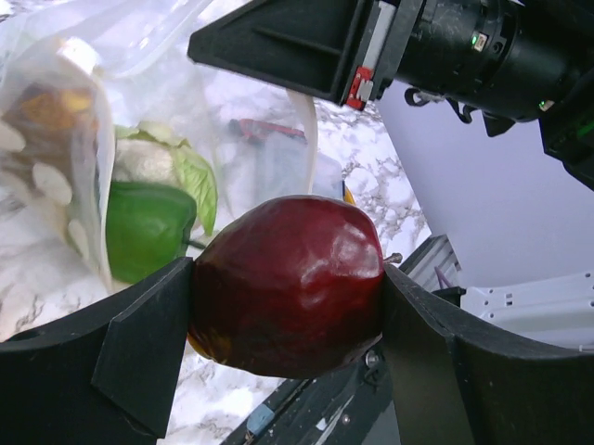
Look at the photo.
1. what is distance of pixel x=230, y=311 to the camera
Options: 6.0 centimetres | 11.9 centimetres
11.9 centimetres
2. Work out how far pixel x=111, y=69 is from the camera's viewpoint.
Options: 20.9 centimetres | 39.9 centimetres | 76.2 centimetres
39.9 centimetres
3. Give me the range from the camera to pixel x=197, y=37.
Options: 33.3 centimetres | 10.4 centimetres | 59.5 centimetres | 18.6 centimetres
18.6 centimetres
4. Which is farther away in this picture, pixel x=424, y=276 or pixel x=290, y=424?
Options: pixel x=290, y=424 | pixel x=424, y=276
pixel x=424, y=276
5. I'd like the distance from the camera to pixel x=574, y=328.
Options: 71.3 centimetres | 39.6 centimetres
39.6 centimetres
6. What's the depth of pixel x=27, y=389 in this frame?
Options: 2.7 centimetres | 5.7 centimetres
5.7 centimetres
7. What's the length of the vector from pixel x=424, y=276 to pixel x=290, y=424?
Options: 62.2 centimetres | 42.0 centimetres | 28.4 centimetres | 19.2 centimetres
42.0 centimetres
